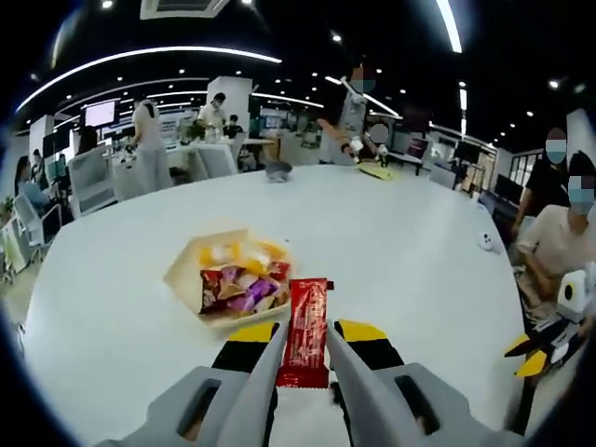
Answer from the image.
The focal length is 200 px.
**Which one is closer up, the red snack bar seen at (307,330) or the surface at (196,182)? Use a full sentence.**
Measured from the camera, the closer of the red snack bar seen at (307,330) and the surface at (196,182) is the red snack bar seen at (307,330).

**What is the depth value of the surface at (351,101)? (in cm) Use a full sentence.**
Measured from the camera, the surface at (351,101) is 115.4 centimetres away.

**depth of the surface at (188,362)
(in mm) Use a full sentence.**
From the viewpoint of this photo, the surface at (188,362) is 163 millimetres away.

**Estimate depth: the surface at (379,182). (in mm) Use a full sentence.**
Along the camera's viewing axis, the surface at (379,182) is 1019 millimetres out.

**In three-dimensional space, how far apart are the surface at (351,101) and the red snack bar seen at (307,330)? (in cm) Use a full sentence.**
The straight-line distance between the surface at (351,101) and the red snack bar seen at (307,330) is 145.9 centimetres.

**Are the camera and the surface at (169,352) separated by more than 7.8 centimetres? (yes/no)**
yes

